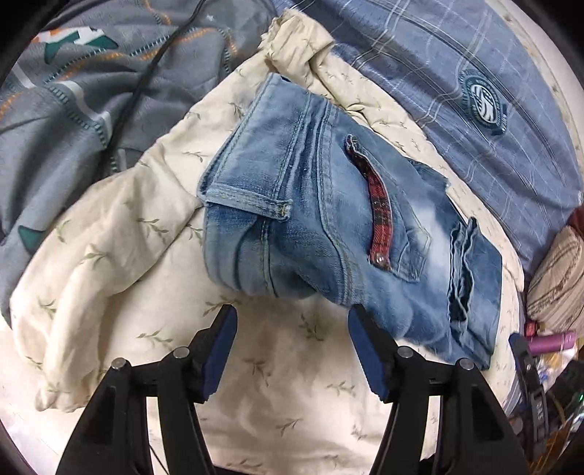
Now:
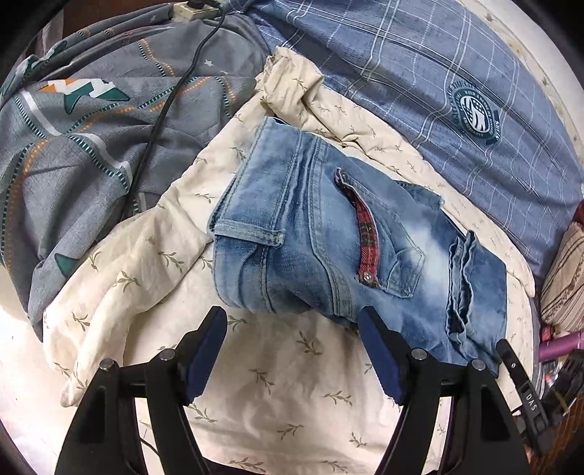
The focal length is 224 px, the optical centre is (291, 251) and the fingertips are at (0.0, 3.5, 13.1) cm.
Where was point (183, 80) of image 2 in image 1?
[180, 30]
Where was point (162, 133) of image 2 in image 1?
[151, 82]
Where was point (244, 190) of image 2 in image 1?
[242, 151]
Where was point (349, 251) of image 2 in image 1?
[361, 229]
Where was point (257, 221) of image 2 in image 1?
[257, 187]
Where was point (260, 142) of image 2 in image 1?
[264, 98]
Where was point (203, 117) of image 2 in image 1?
[199, 69]
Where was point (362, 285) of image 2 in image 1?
[373, 267]
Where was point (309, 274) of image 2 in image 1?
[318, 255]
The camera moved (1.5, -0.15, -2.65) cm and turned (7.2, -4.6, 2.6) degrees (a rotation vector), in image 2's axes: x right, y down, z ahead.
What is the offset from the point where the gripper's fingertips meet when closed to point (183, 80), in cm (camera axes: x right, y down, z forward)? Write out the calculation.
Match in image 1: (180, 30)
Lens distortion: too large to triangulate
Depth: about 16.6 cm
Right of the camera: about -11.5 cm
Down from the camera: about -18.1 cm
From the fingertips = (right, down, depth) - fingertips = (-11.5, -18.1, 16.6) - (0.0, 3.5, 13.1) = (-11.5, -21.6, 3.5) cm
Between the fingers? no
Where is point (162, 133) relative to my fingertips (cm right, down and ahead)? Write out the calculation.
Match in image 1: (151, 82)
Lens distortion: too large to triangulate
Depth: about 16.3 cm
Right of the camera: about -12.0 cm
Down from the camera: about -11.0 cm
From the fingertips = (right, down, depth) - fingertips = (-12.0, -11.0, 16.3) - (0.0, 3.5, 13.1) = (-12.0, -14.5, 3.2) cm
Between the fingers? no
